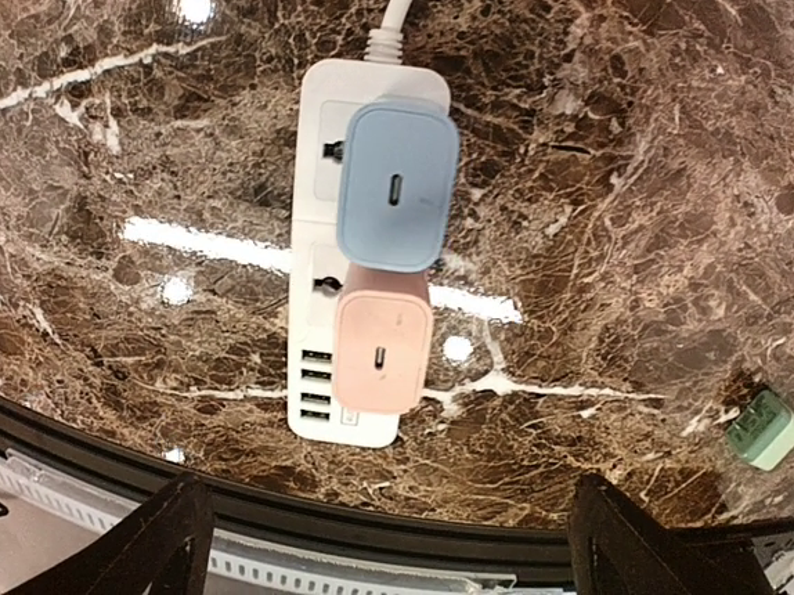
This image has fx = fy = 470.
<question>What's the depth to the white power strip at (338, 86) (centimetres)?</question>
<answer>The white power strip at (338, 86) sits about 14.4 centimetres away.</answer>
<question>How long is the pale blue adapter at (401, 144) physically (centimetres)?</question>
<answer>4.3 centimetres.</answer>
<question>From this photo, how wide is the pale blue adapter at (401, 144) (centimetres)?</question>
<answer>Looks like 2.7 centimetres.</answer>
